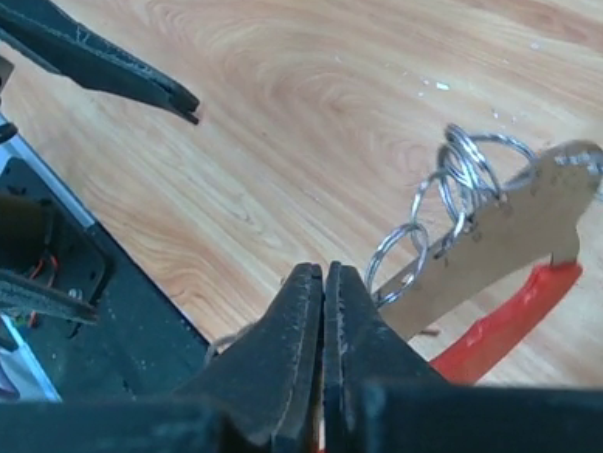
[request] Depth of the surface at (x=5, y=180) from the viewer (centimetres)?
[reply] 61.2 cm.
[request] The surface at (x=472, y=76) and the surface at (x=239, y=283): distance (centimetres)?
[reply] 19.3 cm.
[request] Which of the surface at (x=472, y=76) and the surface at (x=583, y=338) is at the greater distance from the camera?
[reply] The surface at (x=472, y=76).
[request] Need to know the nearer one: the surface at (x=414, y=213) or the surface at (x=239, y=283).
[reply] The surface at (x=414, y=213).
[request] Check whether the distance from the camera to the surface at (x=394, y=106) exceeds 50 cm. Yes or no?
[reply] No.
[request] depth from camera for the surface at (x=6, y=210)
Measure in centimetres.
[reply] 52.4 cm.
